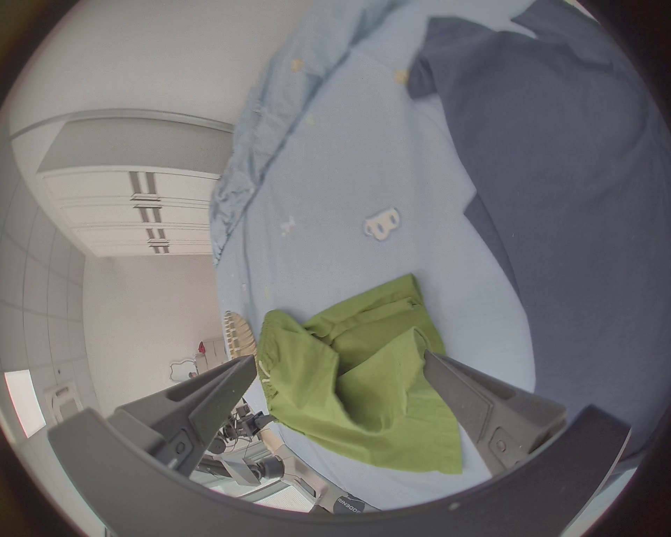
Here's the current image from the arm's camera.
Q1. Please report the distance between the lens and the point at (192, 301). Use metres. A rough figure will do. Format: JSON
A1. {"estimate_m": 2.36}

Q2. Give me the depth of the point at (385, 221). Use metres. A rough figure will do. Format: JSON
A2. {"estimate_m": 0.20}

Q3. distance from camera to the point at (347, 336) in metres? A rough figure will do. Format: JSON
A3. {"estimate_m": 0.25}

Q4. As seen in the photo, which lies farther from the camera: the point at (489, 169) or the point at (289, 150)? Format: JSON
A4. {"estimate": "point at (289, 150)"}

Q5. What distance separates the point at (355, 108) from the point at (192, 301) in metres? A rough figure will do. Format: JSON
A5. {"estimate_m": 3.21}

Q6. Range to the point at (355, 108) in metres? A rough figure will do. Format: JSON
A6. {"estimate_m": 0.22}

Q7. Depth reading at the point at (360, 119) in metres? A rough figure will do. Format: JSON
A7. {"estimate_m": 0.22}

